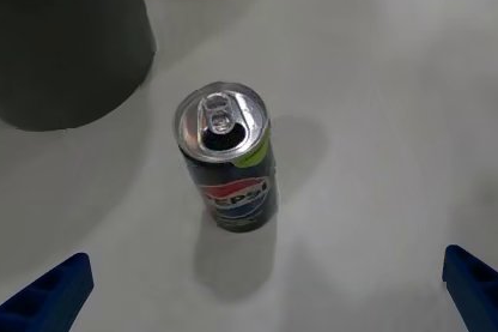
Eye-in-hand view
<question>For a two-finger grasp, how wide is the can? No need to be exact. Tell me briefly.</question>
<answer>Looks like 5 cm.</answer>
